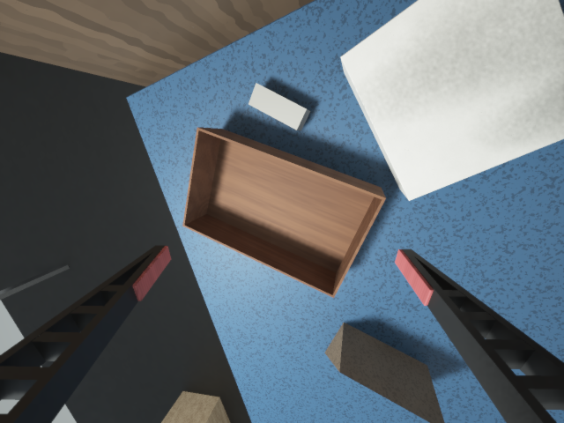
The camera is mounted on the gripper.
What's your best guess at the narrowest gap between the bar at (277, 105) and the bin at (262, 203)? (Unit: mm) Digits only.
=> 31
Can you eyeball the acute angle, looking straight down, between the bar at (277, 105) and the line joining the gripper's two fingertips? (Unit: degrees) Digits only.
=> 26
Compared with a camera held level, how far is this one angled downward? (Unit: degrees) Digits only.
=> 65
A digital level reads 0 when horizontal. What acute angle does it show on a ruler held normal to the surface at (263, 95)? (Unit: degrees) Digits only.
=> 90
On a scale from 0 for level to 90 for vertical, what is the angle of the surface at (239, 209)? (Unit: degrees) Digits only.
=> 0
